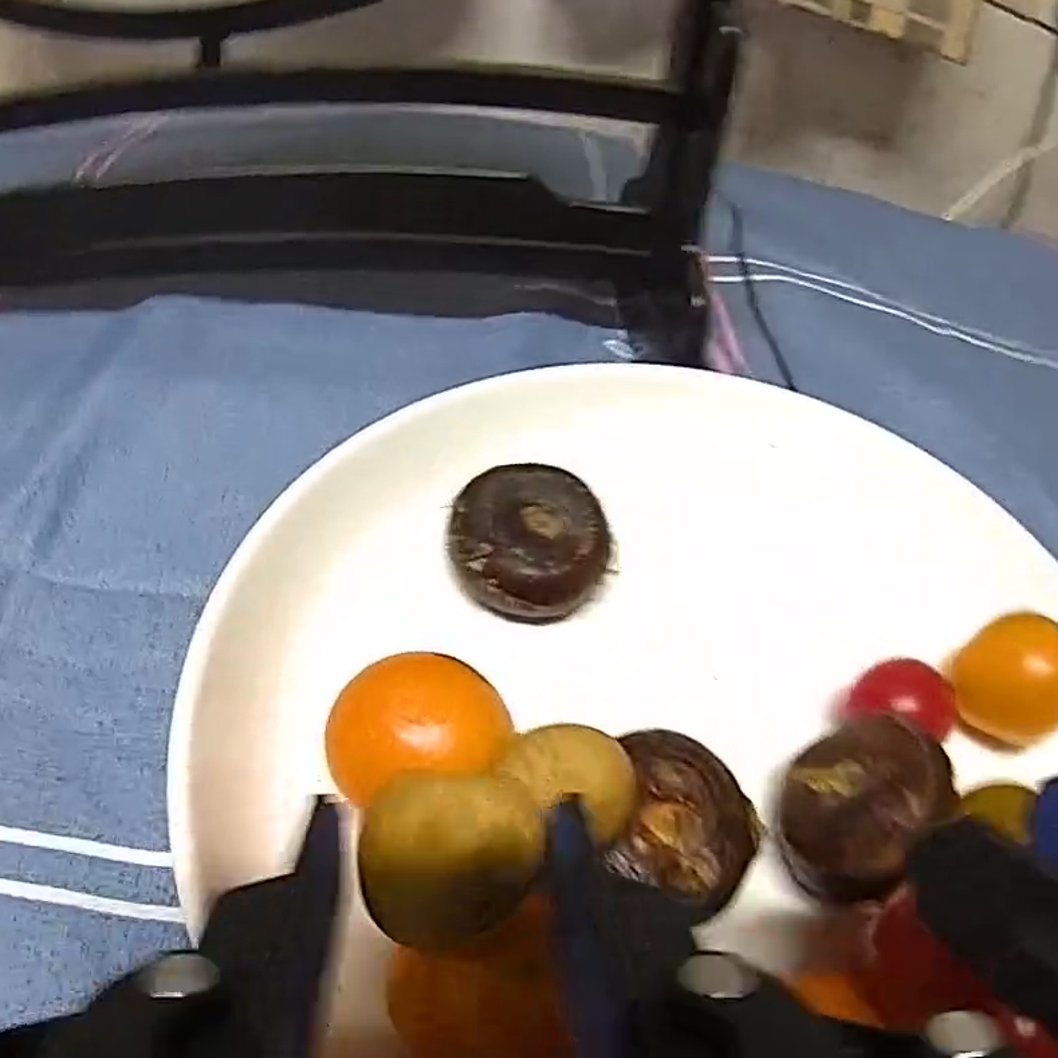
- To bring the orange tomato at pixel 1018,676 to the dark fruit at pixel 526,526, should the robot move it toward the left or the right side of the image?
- left
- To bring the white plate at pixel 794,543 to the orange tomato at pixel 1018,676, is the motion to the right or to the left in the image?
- right
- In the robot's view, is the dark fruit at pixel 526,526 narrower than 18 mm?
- no
